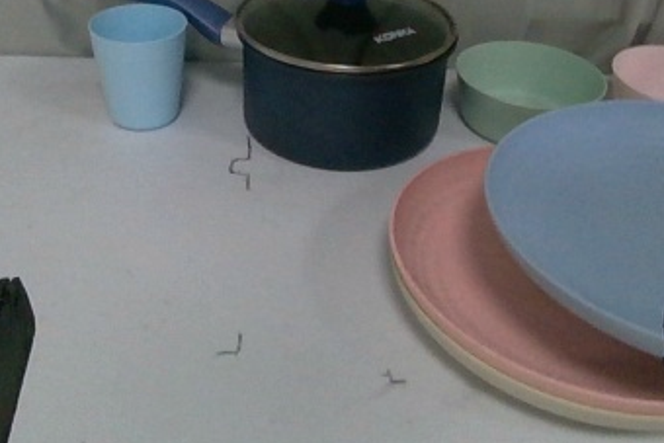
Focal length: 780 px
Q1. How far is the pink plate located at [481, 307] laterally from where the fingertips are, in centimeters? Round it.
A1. From here, 12 centimeters to the right.

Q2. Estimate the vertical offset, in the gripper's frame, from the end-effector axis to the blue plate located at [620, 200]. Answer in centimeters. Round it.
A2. Shift 21 centimeters down.

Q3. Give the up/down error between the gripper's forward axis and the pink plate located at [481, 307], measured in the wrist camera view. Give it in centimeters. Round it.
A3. About 24 centimeters down.

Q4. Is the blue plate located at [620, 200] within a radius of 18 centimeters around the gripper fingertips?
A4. No.

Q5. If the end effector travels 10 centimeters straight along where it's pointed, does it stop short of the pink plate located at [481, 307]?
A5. Yes.

